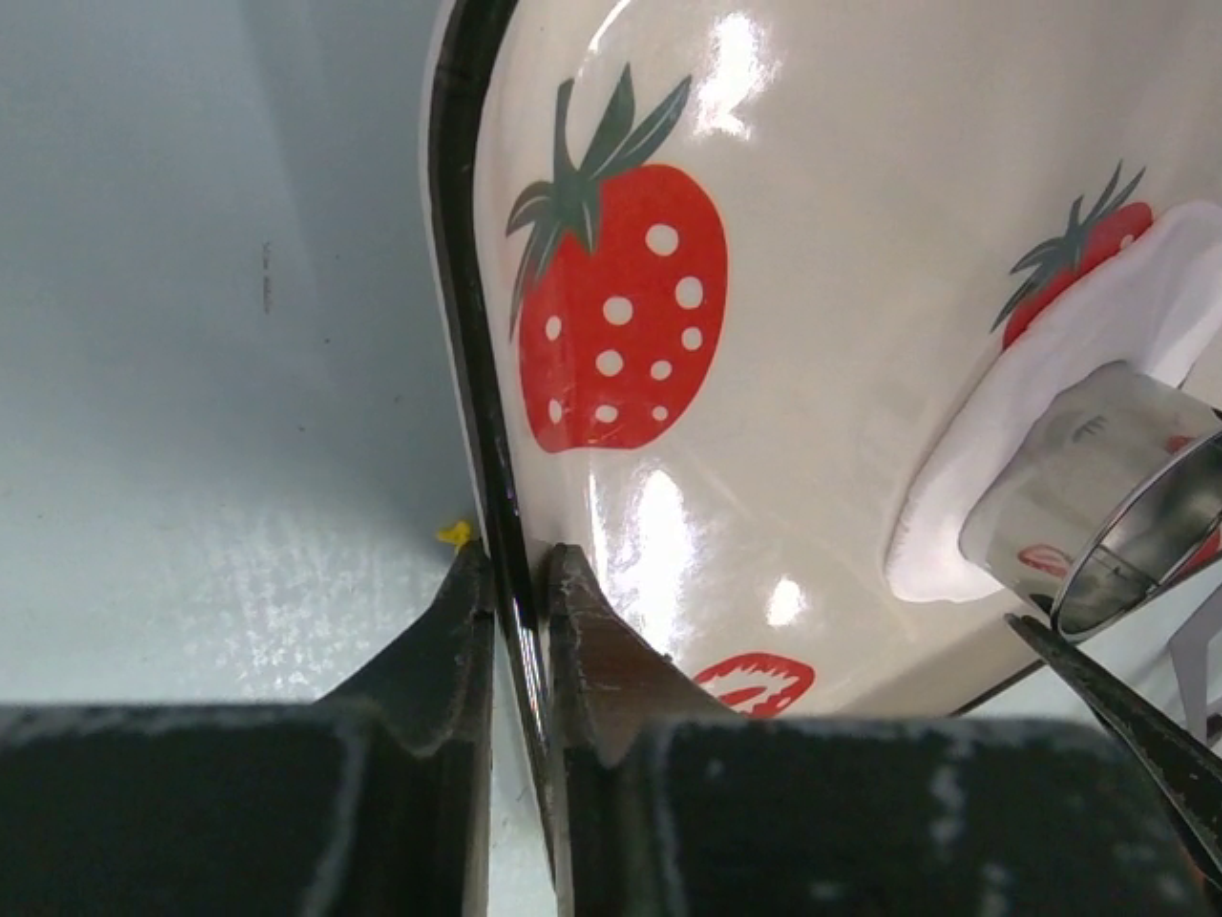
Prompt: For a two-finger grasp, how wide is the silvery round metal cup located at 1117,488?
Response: Approximately 6.2 cm.

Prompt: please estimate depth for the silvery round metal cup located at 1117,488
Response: Roughly 19.2 cm from the viewpoint.

